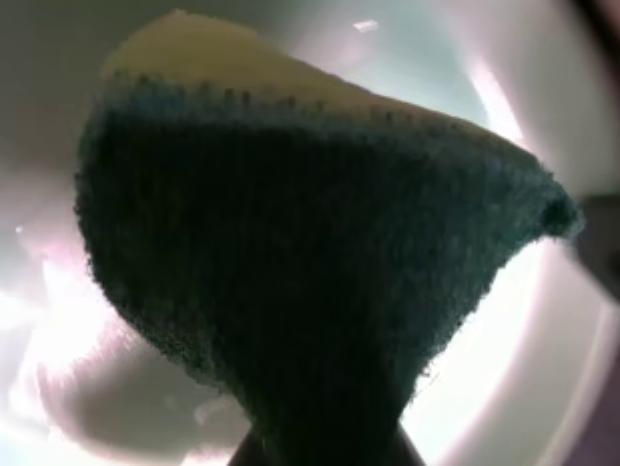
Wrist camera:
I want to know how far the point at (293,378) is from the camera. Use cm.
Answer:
7.6 cm
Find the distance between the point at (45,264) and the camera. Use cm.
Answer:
11.4 cm
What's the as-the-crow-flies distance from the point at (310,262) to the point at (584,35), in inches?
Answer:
3.7 in
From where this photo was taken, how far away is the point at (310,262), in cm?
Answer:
7.3 cm
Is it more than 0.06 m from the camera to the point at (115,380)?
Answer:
yes
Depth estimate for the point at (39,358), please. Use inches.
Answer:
4.8 in
